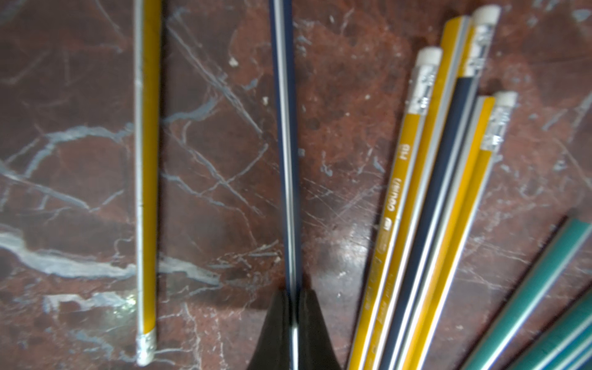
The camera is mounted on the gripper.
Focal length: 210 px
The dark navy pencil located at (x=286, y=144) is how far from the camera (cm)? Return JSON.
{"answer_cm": 7.5}

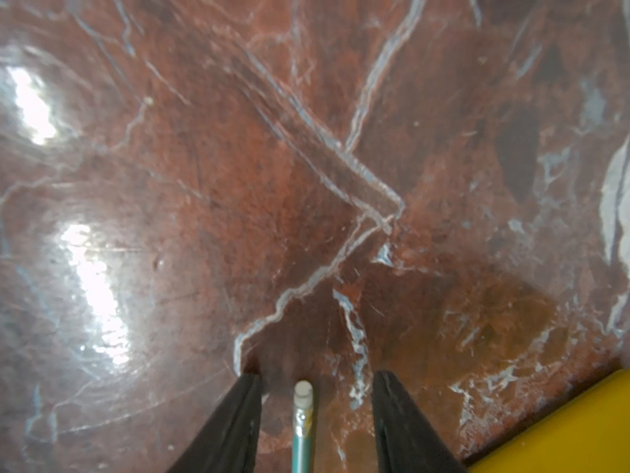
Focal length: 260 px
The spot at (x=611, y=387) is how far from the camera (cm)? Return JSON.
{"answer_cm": 12.4}

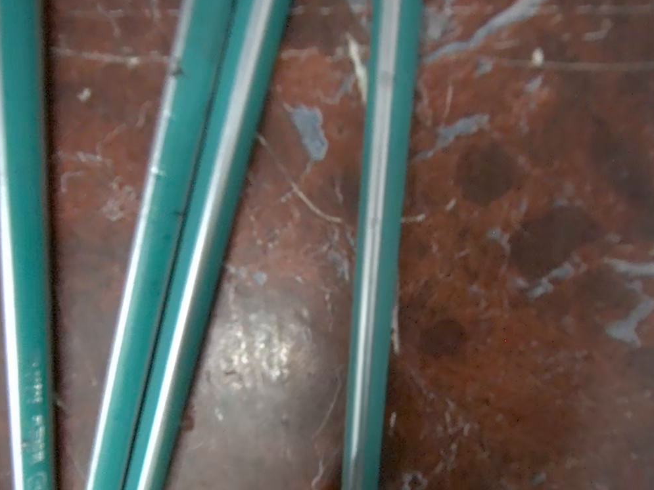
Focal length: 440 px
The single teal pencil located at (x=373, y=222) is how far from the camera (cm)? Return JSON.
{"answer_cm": 7.7}

